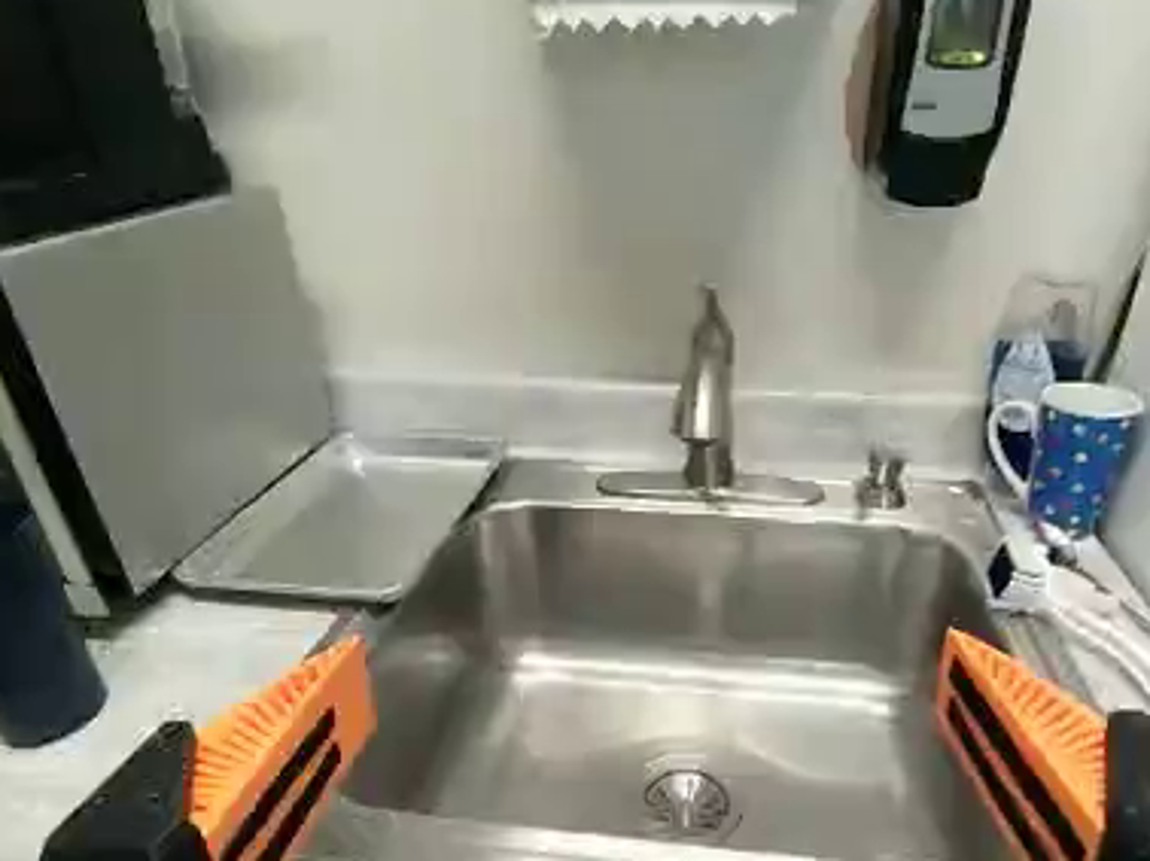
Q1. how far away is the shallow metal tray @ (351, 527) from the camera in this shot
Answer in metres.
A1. 0.767m.

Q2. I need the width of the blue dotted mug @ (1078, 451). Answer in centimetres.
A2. 13.9cm.

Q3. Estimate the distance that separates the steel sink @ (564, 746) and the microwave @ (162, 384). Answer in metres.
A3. 0.519m.

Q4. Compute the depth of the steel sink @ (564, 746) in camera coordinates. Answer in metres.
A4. 0.775m.

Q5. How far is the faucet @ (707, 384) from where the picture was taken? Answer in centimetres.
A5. 76.1cm.

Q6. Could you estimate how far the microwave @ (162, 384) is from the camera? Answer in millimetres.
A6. 636mm.

